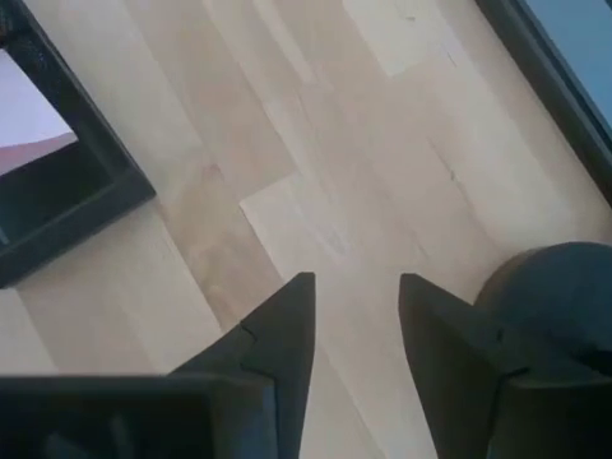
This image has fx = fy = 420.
Operator: My fingers vs the black organizer near (45, 205): how far apart, left to right?
Robot: left: 18.3 cm
Operator: how much further forward from the gripper tips to the black organizer near (45, 205)
Robot: 14.8 cm
